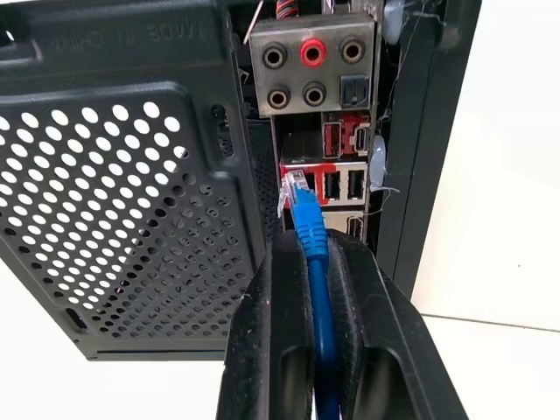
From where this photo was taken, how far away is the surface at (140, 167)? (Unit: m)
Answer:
roughly 0.124 metres
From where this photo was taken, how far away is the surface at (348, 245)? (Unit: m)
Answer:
roughly 0.076 metres
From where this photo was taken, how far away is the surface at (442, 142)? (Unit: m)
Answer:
roughly 0.118 metres
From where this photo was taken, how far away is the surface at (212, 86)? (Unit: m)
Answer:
roughly 0.106 metres
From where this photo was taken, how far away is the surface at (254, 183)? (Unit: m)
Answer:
roughly 0.129 metres
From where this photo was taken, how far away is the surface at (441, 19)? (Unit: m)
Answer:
roughly 0.096 metres
